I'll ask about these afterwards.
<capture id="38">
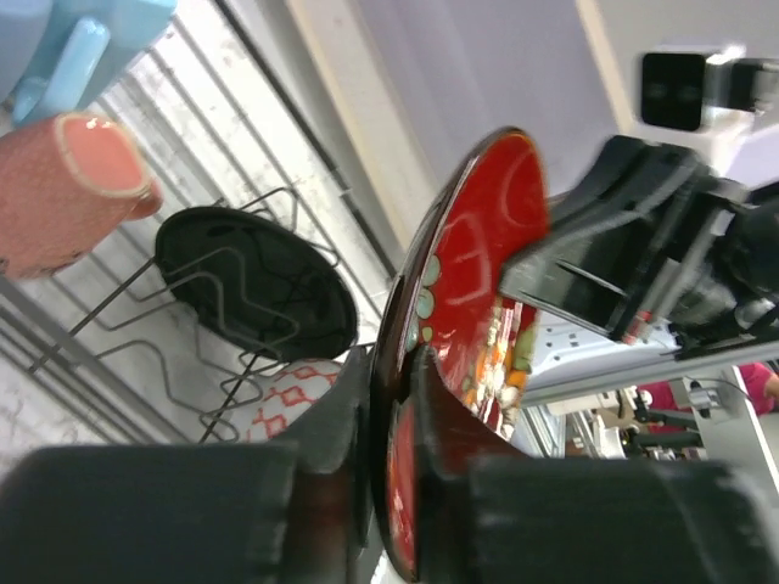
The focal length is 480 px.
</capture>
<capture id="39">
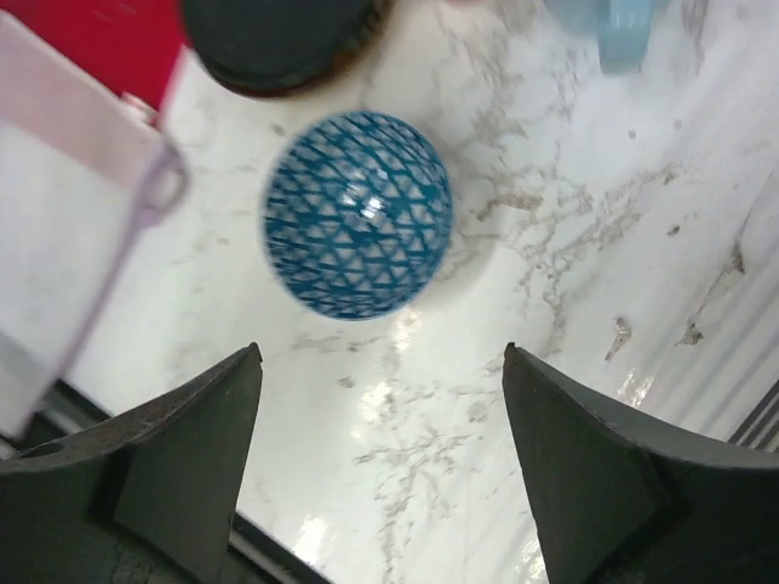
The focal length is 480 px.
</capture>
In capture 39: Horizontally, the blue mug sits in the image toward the right.
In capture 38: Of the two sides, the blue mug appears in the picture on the left.
